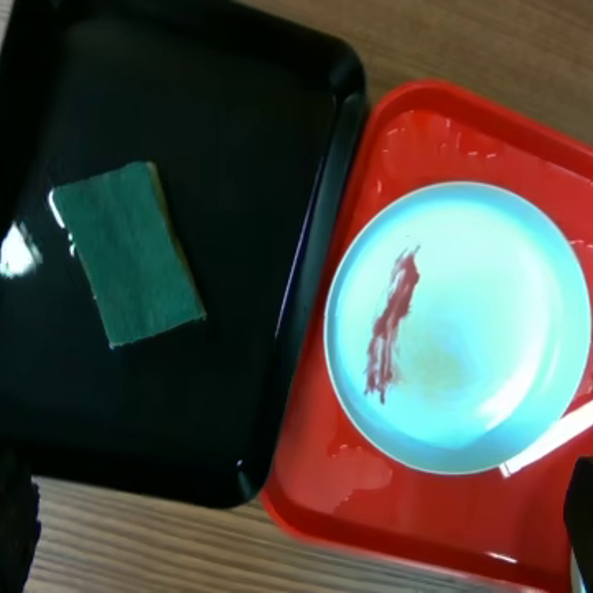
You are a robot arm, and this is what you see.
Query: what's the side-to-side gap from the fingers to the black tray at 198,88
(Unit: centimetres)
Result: left 6.1 cm
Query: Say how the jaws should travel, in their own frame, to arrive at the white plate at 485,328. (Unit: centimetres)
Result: right 12.5 cm, down 10.5 cm, forward 24.5 cm
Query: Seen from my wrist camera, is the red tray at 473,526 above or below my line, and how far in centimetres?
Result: down 23.0 cm
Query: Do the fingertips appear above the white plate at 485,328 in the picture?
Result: no
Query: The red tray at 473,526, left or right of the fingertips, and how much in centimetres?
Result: right 11.9 cm
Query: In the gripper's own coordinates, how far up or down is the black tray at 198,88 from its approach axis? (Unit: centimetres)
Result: up 4.4 cm
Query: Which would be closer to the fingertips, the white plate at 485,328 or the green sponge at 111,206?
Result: the green sponge
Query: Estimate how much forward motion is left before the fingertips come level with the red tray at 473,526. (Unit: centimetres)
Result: 19.0 cm
